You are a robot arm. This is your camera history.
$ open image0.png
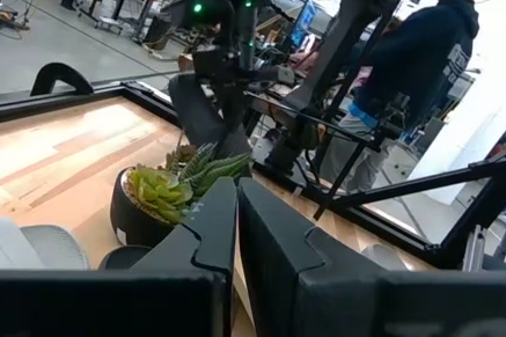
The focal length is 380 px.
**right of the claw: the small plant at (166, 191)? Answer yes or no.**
no

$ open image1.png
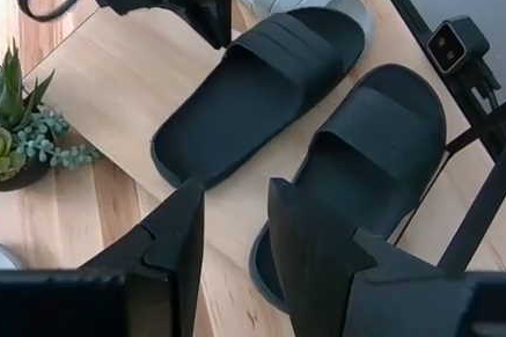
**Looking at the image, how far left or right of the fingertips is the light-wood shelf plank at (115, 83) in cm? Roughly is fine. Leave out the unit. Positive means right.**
-11

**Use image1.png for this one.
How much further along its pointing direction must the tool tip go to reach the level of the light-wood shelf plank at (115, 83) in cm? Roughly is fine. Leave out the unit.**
30

